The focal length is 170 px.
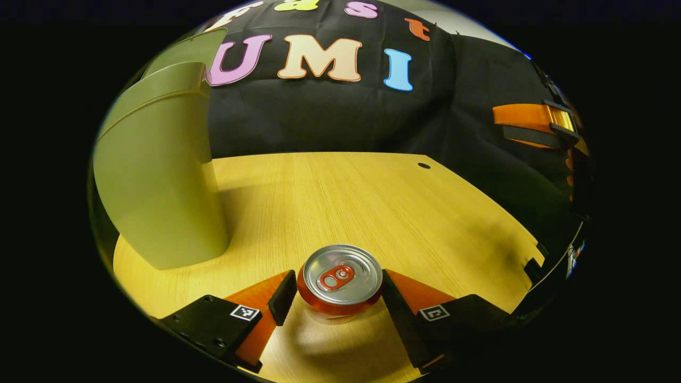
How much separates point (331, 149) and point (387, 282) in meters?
0.660

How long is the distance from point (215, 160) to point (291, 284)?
0.568 metres

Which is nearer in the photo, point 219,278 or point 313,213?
point 219,278

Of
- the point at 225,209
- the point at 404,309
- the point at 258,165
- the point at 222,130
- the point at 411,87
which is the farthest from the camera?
the point at 411,87

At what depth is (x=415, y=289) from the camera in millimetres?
97

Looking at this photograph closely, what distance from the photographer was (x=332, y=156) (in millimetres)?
548

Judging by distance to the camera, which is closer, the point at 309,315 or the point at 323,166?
the point at 309,315

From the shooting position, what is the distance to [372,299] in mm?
106

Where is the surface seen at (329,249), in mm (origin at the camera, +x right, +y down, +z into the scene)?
(-9, 50, 124)

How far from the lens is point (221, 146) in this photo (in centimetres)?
53.8

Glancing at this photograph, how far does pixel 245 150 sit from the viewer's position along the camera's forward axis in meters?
0.590

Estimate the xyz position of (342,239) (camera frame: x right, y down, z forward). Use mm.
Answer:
(4, 79, 248)

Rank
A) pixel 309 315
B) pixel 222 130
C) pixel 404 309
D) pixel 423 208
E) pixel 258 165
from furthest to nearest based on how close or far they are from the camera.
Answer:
1. pixel 222 130
2. pixel 258 165
3. pixel 423 208
4. pixel 309 315
5. pixel 404 309

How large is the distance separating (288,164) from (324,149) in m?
0.267

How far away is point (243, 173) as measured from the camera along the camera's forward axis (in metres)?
0.396

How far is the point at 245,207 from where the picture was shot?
285 millimetres

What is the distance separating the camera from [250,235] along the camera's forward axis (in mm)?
231

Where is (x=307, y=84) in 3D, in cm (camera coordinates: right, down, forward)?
(-12.4, -46.2, 49.9)

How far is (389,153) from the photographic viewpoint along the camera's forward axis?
0.644 meters

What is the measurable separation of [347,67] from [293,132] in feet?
1.244

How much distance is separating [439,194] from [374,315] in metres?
0.375

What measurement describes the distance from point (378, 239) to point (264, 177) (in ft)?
1.018

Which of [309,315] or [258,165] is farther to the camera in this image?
[258,165]
